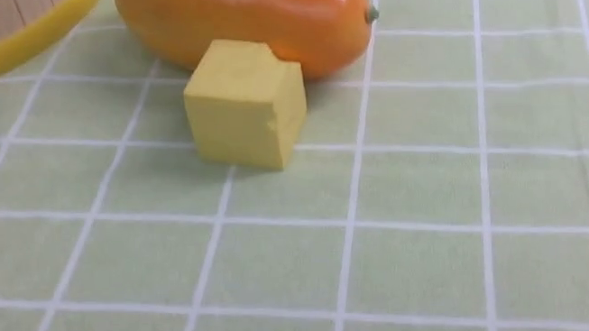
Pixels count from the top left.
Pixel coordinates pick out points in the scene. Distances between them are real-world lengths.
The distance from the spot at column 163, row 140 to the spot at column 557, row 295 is 16.5 centimetres.
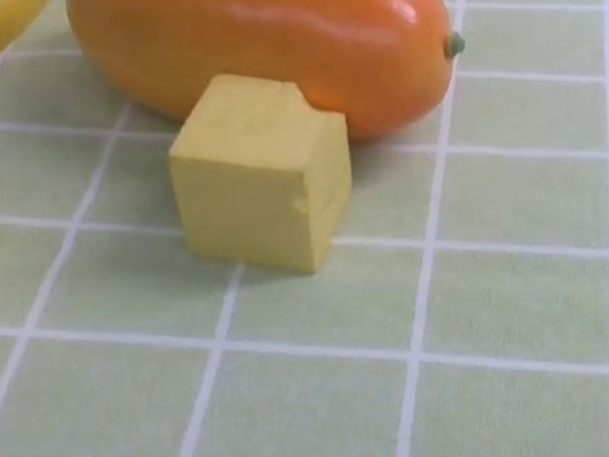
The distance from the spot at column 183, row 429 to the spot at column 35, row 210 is 9.2 centimetres.
